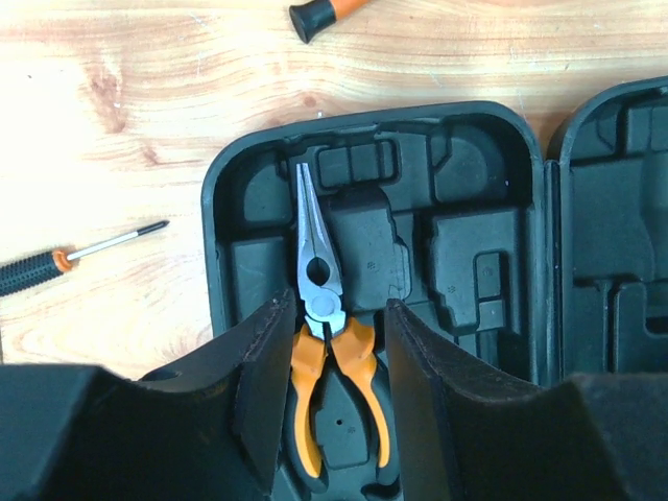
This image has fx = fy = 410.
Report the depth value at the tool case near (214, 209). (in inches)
6.4 in
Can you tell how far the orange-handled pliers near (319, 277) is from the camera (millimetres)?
172 mm
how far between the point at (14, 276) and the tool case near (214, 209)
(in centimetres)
10.3 cm
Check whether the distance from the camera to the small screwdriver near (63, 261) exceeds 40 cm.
no
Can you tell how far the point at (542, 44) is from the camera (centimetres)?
19.3 cm
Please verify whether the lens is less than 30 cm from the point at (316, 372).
yes
